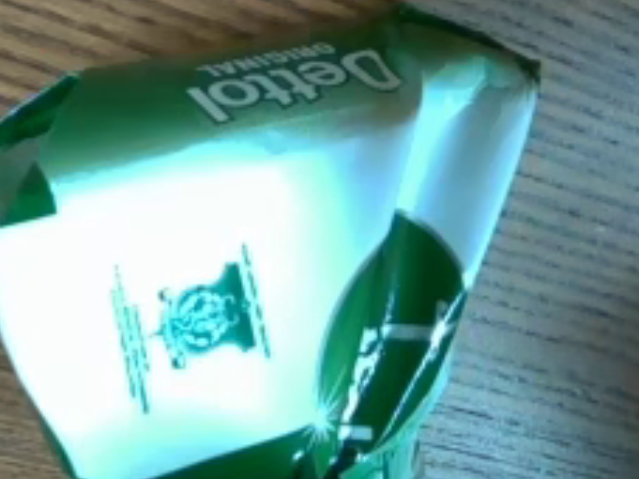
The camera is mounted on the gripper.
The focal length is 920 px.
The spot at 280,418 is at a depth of 7.8 centimetres.
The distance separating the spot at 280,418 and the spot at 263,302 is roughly 1.1 centimetres.
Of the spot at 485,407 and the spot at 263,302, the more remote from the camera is the spot at 485,407.
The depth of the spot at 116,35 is 10.3 centimetres.
